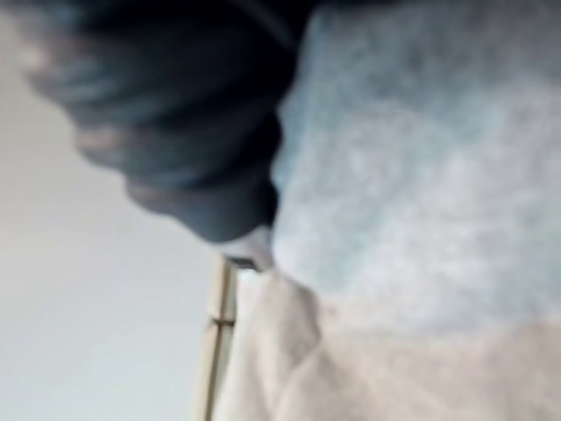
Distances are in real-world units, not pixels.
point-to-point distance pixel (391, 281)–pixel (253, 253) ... 3.8 cm
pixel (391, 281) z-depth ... 6.9 cm
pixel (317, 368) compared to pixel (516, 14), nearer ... pixel (516, 14)
